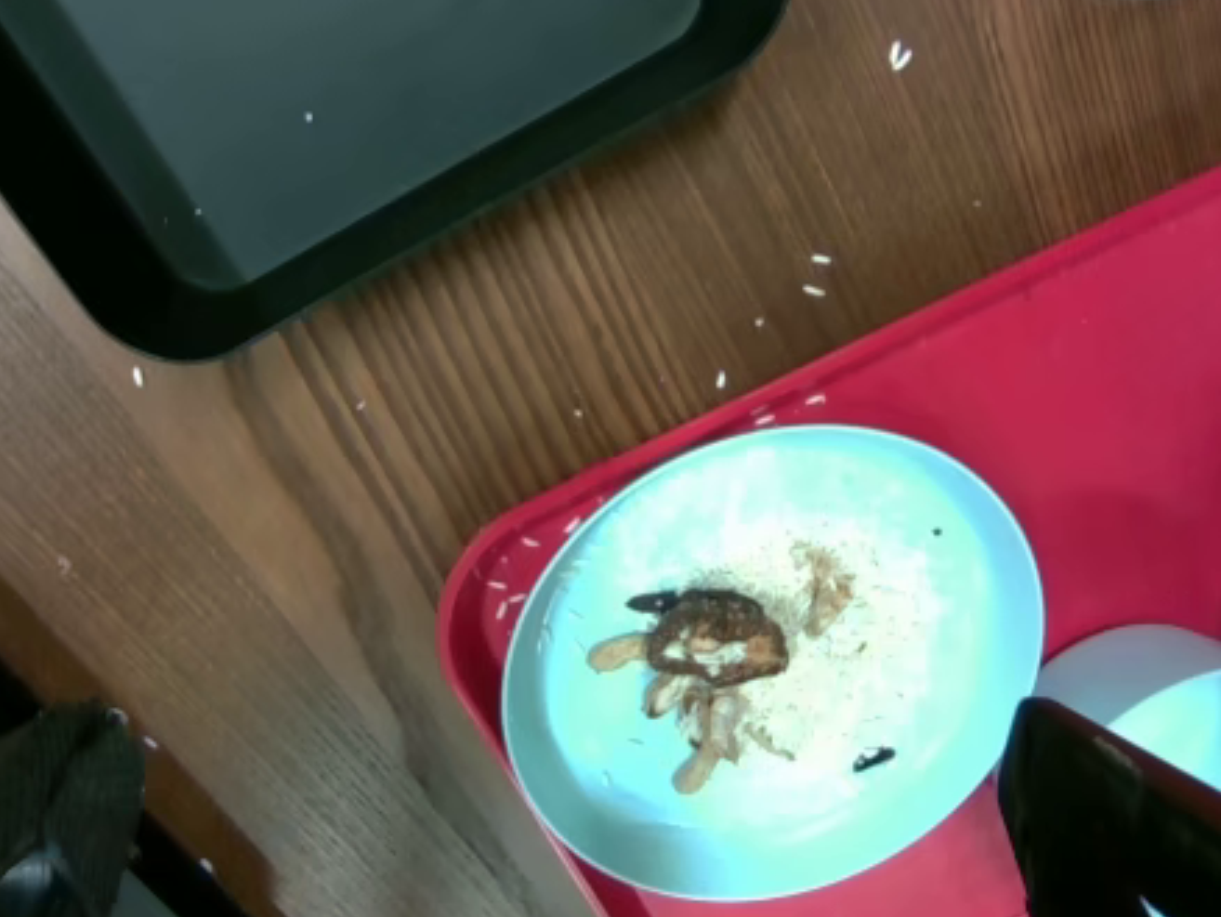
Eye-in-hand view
Q: Facing the same way as the lens, would the black tray at column 188, row 296 be off to your left or right?
A: left
Q: Suppose a robot drags the black tray at column 188, row 296 a little to the right. Relative to the image, is that away from the centre or toward the centre?
A: toward the centre
